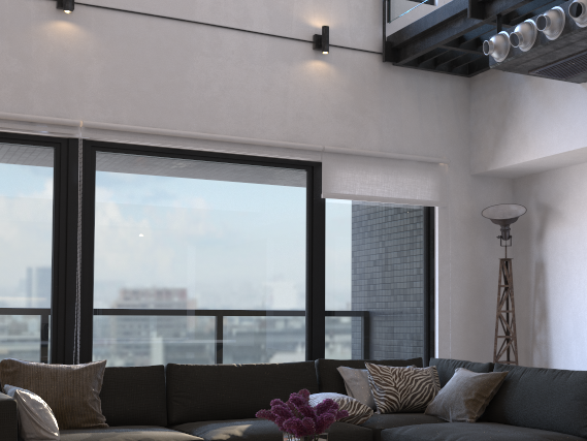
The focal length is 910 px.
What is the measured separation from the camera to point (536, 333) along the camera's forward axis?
6646 mm

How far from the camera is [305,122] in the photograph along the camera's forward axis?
6.37m

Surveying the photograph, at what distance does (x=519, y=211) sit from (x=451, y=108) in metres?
0.93

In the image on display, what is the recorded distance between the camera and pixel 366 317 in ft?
21.4

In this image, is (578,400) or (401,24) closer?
(578,400)

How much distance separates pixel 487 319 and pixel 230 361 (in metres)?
2.04

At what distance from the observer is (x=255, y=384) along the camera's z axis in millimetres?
5486

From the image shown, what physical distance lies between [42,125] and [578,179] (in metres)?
3.56

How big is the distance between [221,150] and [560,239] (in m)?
2.49

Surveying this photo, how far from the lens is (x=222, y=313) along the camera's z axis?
20.0 feet

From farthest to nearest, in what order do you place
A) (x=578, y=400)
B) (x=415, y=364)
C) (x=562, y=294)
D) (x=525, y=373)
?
(x=562, y=294) → (x=415, y=364) → (x=525, y=373) → (x=578, y=400)

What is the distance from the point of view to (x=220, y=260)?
241 inches

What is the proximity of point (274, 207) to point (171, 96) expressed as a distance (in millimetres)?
997

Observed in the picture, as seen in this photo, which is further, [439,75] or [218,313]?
[439,75]

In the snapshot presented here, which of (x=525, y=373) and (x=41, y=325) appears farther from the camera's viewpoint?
(x=41, y=325)

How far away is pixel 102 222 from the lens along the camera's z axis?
5835mm

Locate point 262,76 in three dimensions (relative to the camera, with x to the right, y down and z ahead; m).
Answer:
(-0.20, -0.96, 6.28)

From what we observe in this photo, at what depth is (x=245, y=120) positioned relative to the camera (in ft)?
20.3

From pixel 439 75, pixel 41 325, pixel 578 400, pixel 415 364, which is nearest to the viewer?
pixel 578 400

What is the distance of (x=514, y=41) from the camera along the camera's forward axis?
5.19m

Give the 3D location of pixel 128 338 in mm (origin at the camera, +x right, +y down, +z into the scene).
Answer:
(-1030, 740, 5825)

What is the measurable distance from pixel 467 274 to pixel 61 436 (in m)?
3.41

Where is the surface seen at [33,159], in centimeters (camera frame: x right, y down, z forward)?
(-155, -36, 571)
